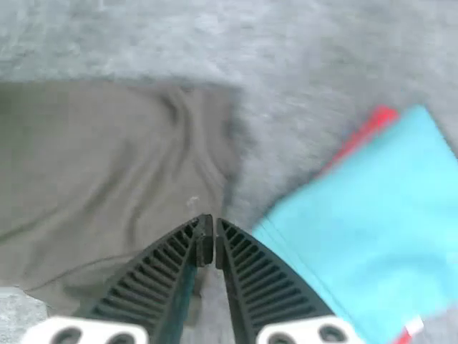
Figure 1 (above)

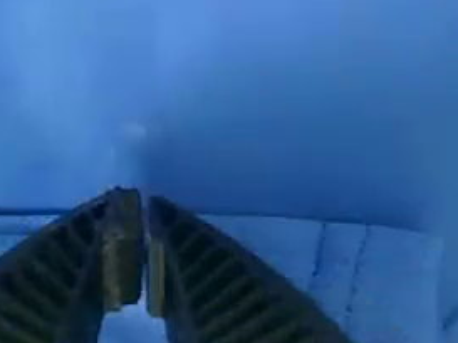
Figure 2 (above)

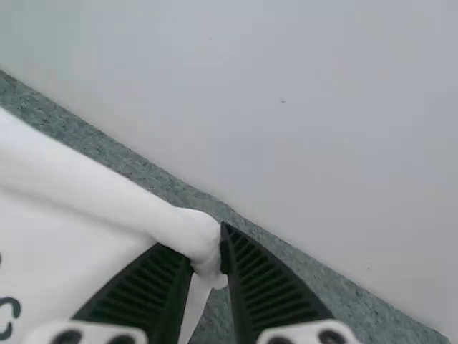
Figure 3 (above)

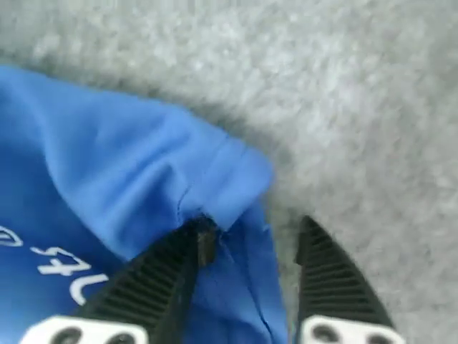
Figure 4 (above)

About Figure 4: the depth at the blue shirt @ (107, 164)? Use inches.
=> About 4.2 inches.
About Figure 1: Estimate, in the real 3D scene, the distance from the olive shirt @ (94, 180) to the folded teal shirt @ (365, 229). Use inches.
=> About 8.2 inches.
